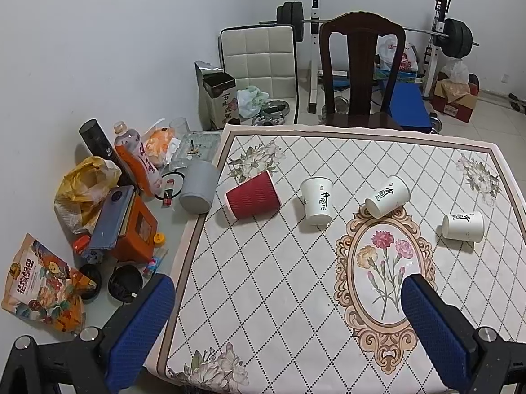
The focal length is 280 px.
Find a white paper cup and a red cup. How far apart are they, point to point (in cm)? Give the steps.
White paper cup: at (315, 189), depth ≈ 59.0 cm
Red cup: at (255, 197), depth ≈ 58.2 cm
Difference across the image ≈ 12.8 cm
Depth difference = 59.0 − 58.2 = 0.8 cm
Total distance = √(difference across the image² + depth difference²) = √(12.8² + 0.8²) = 12.8 cm
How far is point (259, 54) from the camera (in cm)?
134.5
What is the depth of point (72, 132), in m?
0.501
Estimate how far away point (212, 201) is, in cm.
63.7
